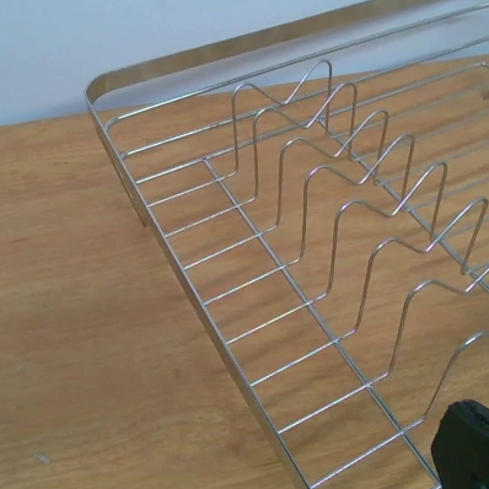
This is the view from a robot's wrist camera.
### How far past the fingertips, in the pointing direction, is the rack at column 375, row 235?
26.7 centimeters.

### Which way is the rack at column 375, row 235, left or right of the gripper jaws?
Pretty sure it's right.

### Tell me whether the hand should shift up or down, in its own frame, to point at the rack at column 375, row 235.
Go down.

